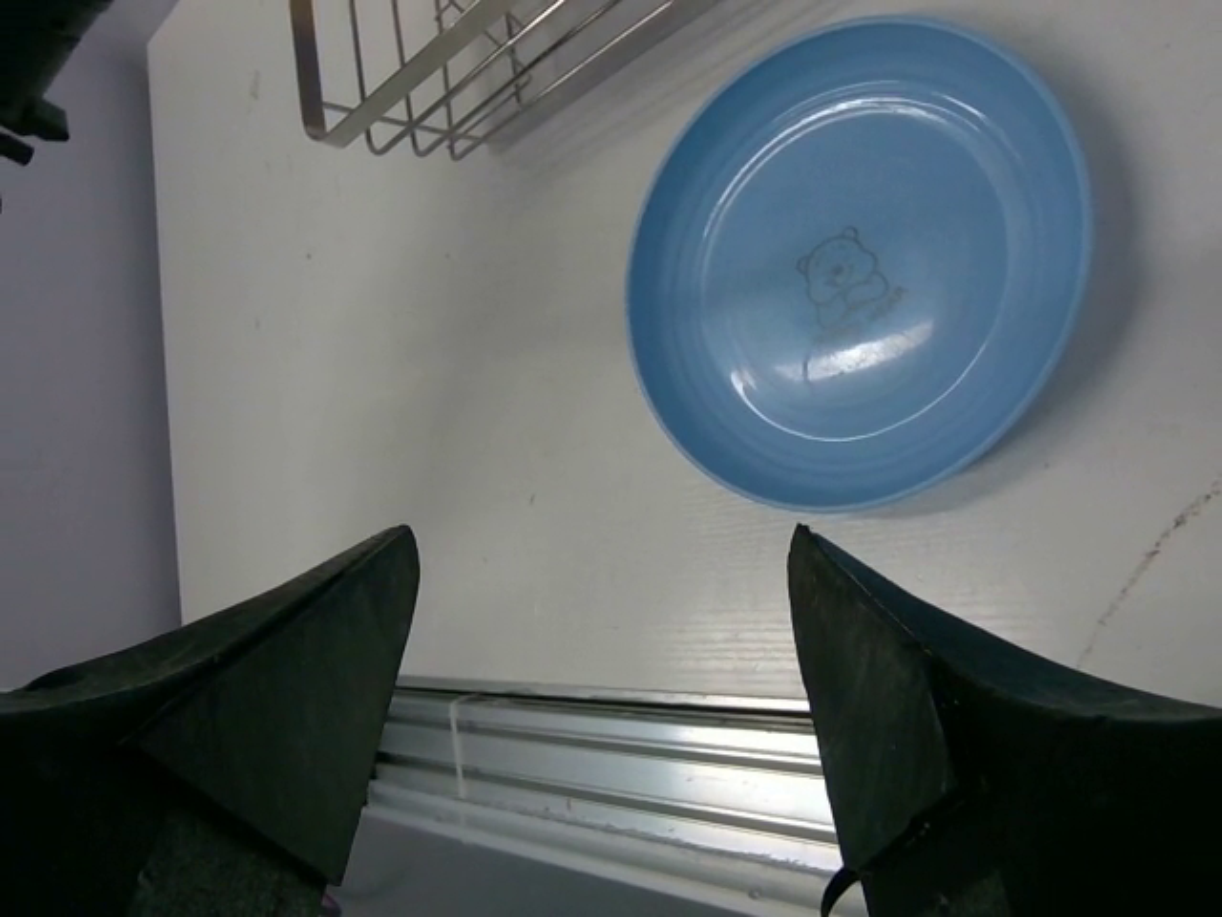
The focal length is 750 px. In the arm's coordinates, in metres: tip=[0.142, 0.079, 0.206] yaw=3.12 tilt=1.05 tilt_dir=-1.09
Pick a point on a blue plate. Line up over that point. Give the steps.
Blue plate: pixel (860, 266)
Spot straight below the gripper: (940, 496)
Gap right in the image: about -0.034 m
Gap up in the image: about 0.097 m
Image right, in the arm's axes = (cos(yaw), sin(yaw)) = (cos(3.12), sin(3.12)) = (-1.000, 0.022)
Image up, in the arm's axes = (-sin(yaw), cos(yaw)) = (-0.022, -1.000)
Move = gap right * image right + gap up * image up = -0.034 * (-1.000, 0.022) + 0.097 * (-0.022, -1.000) = (0.032, -0.098) m
Goal = tip + move = (0.142, 0.079) + (0.032, -0.098) = (0.174, -0.019) m
Distance to move = sqrt(0.032^2 + (-0.098)^2) = 0.103 m
Lined up to begin with (within 0.02 m)? 0.103 >= 0.02, so no
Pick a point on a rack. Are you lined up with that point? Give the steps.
Rack: pixel (499, 65)
Spot straight below the gripper: (940, 496)
Gap right in the image: about -0.266 m
Gap up in the image: about 0.257 m
Image right, in the arm's axes = (cos(yaw), sin(yaw)) = (cos(3.12), sin(3.12)) = (-1.000, 0.022)
Image up, in the arm's axes = (-sin(yaw), cos(yaw)) = (-0.022, -1.000)
Move = gap right * image right + gap up * image up = -0.266 * (-1.000, 0.022) + 0.257 * (-0.022, -1.000) = (0.260, -0.263) m
Goal = tip + move = (0.142, 0.079) + (0.260, -0.263) = (0.402, -0.184) m
Distance to move = sqrt(0.260^2 + (-0.263)^2) = 0.370 m
Lined up (within 0.02 m)? 0.370 >= 0.02, so no
